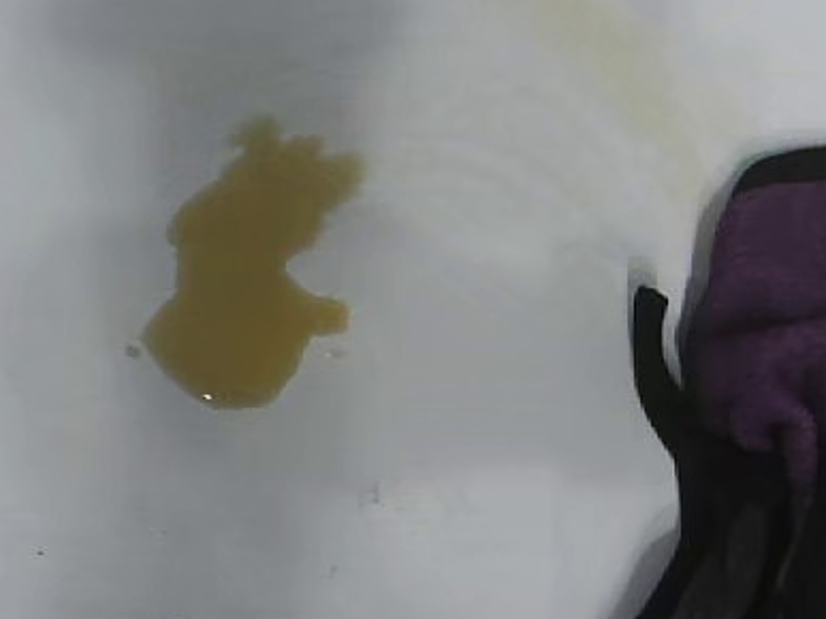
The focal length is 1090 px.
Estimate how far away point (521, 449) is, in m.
0.277
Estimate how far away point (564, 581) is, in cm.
27.6
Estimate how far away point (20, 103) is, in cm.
30.6
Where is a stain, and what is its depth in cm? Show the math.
Position in the image: (231, 336)
Endpoints: (225, 407), (293, 138)
Size in pixels = sqrt((293 - 225)^2 + (407 - 138)^2) = 277 px
Real size: about 7.4 cm
Distance from the camera = focal length * real size / size in pixels = 1090 * 7.4 / 277 = 29.1 cm
